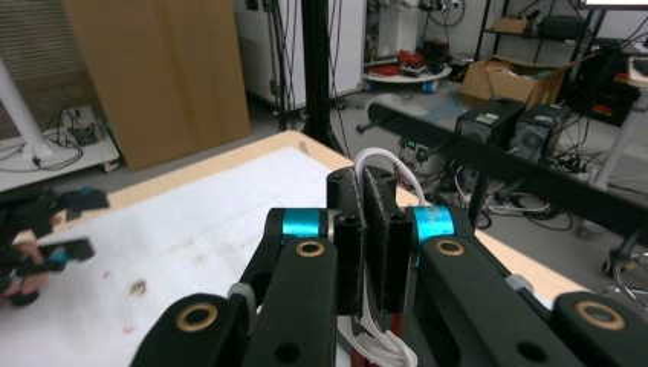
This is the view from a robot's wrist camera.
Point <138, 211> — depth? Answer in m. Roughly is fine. 0.51 m from the camera.
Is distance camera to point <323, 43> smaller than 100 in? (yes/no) yes
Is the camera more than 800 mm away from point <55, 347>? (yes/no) no
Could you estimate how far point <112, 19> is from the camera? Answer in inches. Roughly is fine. Maybe 58 in.
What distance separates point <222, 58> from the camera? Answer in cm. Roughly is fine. 186 cm from the camera.
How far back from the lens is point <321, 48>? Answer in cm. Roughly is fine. Around 132 cm.
